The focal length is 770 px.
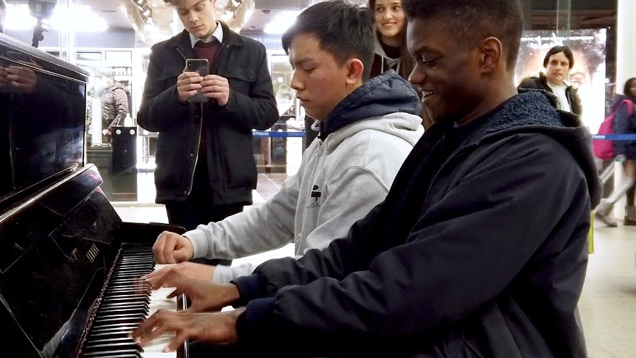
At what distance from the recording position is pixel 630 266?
570 centimetres

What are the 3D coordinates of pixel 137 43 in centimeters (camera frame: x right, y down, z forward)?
(-317, -239, 1380)

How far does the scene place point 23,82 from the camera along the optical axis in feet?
5.24

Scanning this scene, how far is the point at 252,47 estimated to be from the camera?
320 centimetres

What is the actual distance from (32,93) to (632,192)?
23.3 ft

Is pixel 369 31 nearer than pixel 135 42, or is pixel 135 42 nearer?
pixel 369 31

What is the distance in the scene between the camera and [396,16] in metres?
3.02

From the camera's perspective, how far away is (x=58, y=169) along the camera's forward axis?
6.76ft

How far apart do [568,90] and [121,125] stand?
15.6ft

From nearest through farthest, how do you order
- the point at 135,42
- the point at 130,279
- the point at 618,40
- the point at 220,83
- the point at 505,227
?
the point at 505,227 → the point at 130,279 → the point at 220,83 → the point at 618,40 → the point at 135,42

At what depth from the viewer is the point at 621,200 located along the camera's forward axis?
25.9 ft

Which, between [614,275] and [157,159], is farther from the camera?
[614,275]

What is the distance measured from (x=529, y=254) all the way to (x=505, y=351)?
0.50 ft

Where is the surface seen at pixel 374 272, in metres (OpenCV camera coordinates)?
(0.09, 0.15, 1.22)

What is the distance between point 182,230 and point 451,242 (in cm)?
125

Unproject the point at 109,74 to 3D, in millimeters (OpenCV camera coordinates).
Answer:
(-2922, -1473, 11005)

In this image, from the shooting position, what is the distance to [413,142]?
6.09 ft

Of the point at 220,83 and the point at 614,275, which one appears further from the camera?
the point at 614,275

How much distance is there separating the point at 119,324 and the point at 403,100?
84cm

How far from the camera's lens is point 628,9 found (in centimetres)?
818

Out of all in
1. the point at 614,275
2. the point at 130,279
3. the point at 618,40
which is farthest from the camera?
the point at 618,40

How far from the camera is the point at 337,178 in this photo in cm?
176

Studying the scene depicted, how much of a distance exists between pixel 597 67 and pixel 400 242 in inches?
282
